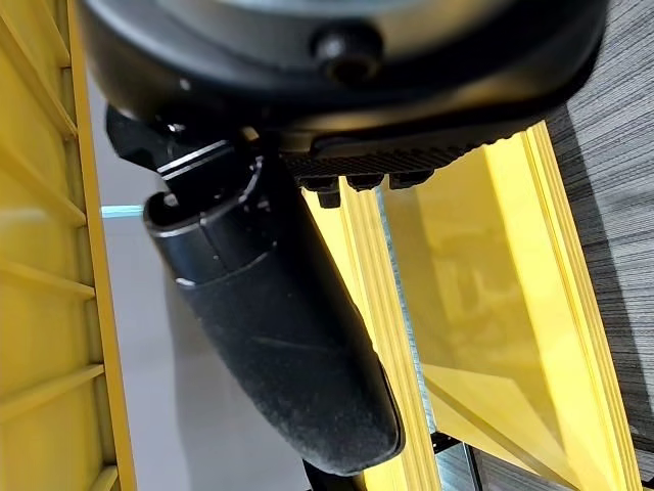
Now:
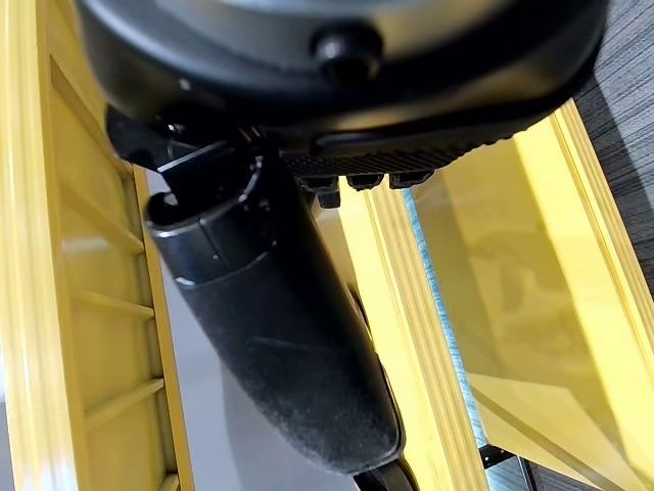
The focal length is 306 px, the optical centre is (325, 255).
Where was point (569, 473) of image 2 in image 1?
[509, 458]
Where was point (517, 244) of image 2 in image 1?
[477, 241]
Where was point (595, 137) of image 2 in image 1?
[555, 142]
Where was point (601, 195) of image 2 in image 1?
[558, 201]
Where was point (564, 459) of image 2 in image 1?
[506, 446]
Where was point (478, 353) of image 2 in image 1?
[433, 344]
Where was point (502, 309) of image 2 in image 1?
[458, 303]
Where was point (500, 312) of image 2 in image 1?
[456, 306]
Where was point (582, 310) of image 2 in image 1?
[532, 306]
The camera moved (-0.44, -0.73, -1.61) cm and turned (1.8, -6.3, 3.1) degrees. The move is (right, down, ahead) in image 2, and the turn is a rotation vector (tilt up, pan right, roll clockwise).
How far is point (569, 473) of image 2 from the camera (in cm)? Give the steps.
Match in image 1: (509, 458)
Lens distortion: small
Corrected for the turn = (509, 458) rotated by (-1.8, 6.3, -3.1) degrees = (576, 477)
Shift in x = 576 - 569 = 7 px, too small to triangulate
Depth by eye ≈ 55.7 cm
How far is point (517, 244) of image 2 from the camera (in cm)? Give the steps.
Match in image 1: (477, 241)
Lens distortion: small
Corrected for the turn = (477, 241) rotated by (-1.8, 6.3, -3.1) degrees = (520, 240)
Shift in y = 240 - 244 = -4 px, too small to triangulate
Depth by eye ≈ 55.9 cm
